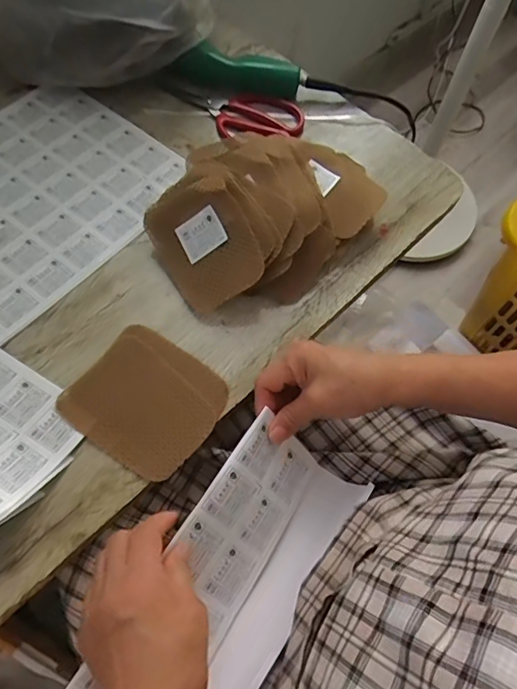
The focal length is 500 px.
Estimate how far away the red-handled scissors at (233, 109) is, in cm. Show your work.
Edge pixels: (163, 89), (300, 108)
True size across the view ≈ 16.7 cm
Size in pixels = √((300 − 163)² + (108 − 89)²) = 138 px
Distance = focal length × true size ÷ size in pixels = 500 × 16.7 ÷ 138 = 60.5 cm
